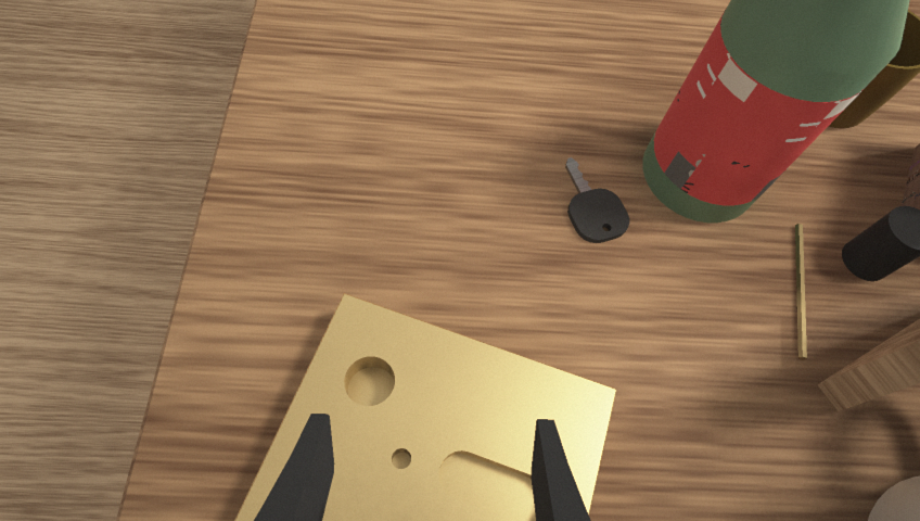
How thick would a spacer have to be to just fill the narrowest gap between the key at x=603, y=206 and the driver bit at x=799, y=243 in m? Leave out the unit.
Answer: 0.08
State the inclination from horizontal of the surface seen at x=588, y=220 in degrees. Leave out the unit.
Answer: 0
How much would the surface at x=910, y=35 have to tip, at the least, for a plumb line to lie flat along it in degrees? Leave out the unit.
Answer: 1
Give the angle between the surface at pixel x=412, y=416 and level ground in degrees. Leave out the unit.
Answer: 0
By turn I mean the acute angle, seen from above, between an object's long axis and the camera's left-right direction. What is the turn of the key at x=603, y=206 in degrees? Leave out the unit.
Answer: 70
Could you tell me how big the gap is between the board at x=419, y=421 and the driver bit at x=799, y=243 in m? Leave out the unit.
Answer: 0.08
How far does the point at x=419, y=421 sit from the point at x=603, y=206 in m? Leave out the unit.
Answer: 0.13
